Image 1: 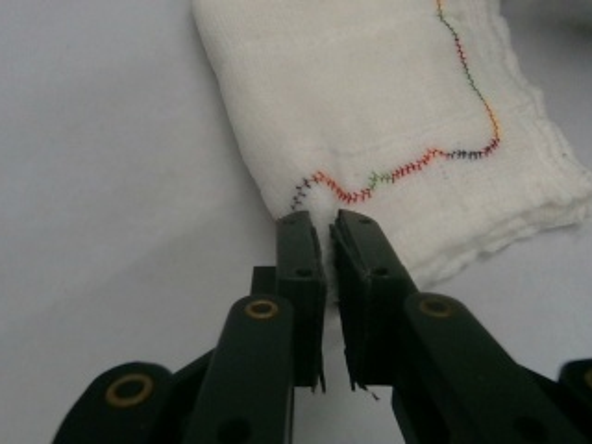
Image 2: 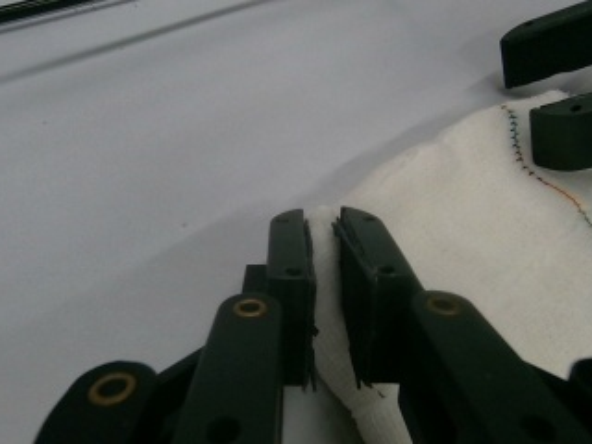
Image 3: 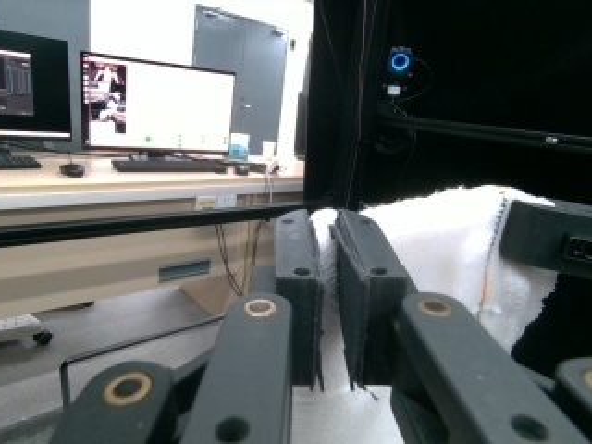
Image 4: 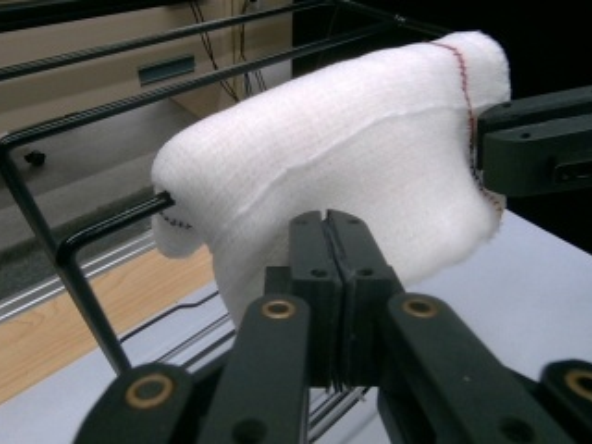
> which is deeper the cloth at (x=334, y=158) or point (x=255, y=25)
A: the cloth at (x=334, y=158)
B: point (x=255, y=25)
B: point (x=255, y=25)
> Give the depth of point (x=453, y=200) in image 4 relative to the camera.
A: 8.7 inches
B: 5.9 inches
B: 5.9 inches
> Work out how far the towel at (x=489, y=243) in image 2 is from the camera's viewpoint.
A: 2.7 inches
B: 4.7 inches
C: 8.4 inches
B: 4.7 inches
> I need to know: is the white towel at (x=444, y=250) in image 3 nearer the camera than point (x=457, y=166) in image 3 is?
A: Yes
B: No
A: Yes
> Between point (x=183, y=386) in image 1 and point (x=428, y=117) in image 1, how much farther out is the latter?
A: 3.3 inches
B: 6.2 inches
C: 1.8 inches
A: 3.3 inches
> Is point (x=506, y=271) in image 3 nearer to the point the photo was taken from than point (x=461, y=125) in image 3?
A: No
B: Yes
B: Yes
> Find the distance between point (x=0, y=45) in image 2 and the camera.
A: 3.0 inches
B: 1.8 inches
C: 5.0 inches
C: 5.0 inches
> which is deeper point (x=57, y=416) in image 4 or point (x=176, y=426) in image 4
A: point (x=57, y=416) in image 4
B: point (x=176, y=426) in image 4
A: point (x=57, y=416) in image 4
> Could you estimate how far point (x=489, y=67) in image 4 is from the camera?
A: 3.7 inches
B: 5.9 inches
B: 5.9 inches
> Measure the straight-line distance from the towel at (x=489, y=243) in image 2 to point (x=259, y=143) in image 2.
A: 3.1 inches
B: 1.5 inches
A: 3.1 inches
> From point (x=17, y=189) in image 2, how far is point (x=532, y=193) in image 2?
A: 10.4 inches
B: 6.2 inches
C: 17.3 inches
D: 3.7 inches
B: 6.2 inches
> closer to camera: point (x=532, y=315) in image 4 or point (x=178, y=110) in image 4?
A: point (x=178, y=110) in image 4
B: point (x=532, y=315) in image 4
B: point (x=532, y=315) in image 4
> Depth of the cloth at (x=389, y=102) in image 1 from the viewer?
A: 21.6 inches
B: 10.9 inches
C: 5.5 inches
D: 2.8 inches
C: 5.5 inches
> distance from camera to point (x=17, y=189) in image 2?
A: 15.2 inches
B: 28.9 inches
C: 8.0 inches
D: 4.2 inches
D: 4.2 inches
